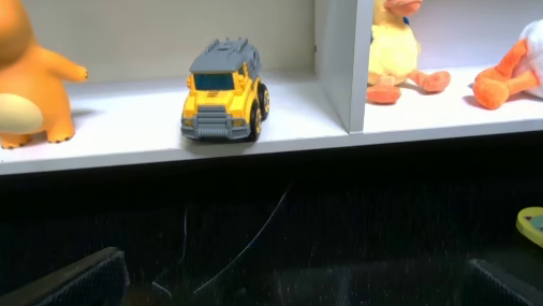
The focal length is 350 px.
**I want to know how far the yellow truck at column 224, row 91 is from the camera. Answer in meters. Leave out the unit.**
0.276

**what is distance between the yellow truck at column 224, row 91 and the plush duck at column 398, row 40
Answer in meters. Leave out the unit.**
0.192

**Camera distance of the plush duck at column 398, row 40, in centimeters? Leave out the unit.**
35.1

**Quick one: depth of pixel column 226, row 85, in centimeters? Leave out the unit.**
27.6

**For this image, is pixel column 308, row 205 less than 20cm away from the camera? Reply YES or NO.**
NO

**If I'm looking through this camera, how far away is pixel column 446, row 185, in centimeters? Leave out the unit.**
37.8

